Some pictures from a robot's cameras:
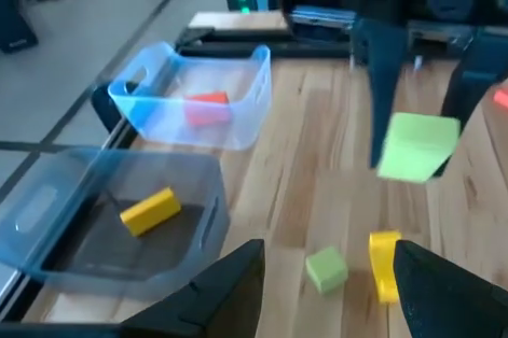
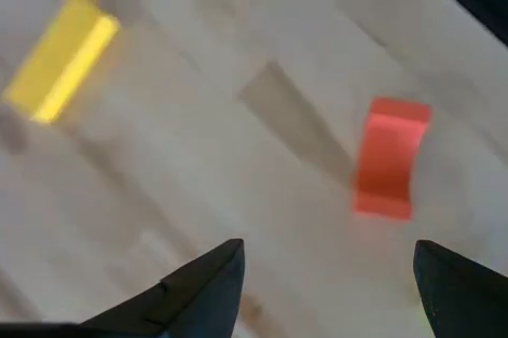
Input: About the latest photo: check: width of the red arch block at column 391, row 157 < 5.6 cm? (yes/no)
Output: yes
